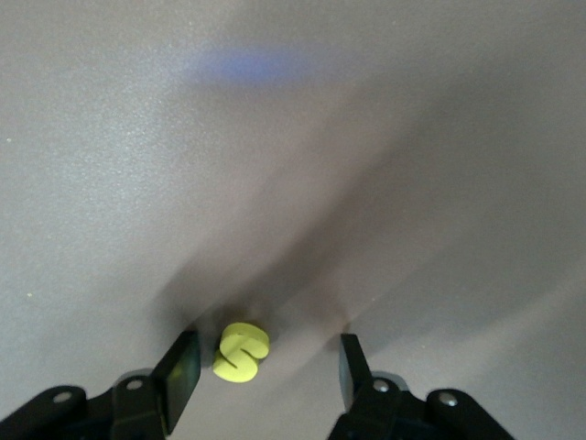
(1) Let me know the depth of the point at (27,291). Measure in cm.
Solution: Approx. 14.3 centimetres.
(2) Let me know the depth of the point at (526,353). Measure in cm.
Solution: Approx. 16.2 centimetres.
(3) Let me know the depth of the point at (219,56). Measure in cm.
Solution: Approx. 11.9 centimetres.
